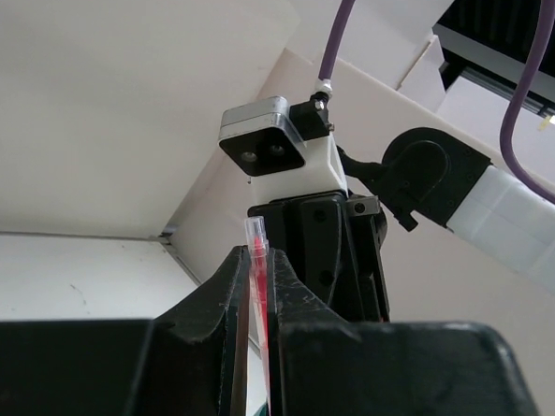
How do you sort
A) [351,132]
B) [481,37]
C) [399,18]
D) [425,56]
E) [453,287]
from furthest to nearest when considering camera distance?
[481,37]
[425,56]
[399,18]
[351,132]
[453,287]

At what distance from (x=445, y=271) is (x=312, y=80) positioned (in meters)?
0.447

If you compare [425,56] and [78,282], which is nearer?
[78,282]

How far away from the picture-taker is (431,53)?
56.74 inches

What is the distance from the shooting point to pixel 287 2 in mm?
679

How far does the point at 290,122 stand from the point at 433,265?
54.3cm

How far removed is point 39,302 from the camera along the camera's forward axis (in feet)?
1.558

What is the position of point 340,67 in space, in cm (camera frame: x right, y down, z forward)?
(12.4, -27.7, 72.7)

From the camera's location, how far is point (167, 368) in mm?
43

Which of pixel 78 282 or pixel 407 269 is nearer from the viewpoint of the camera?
pixel 78 282

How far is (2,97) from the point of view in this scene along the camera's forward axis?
17.62 inches

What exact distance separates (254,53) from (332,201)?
1.929 feet

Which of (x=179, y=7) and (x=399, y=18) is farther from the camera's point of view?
(x=399, y=18)

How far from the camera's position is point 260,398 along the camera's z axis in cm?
58.2

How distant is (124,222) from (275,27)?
1.571 feet

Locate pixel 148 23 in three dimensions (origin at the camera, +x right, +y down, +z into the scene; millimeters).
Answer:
(-183, -261, 520)

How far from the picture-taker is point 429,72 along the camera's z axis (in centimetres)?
152.5

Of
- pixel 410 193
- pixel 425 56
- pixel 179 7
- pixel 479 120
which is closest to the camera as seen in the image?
pixel 410 193

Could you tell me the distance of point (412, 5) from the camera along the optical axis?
41.24 inches

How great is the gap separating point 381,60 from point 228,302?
1.200 meters

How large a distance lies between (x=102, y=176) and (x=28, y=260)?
17.5 centimetres

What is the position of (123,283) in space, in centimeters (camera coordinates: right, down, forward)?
(-26.2, 12.9, 61.6)

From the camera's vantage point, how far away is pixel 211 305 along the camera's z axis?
8.7cm
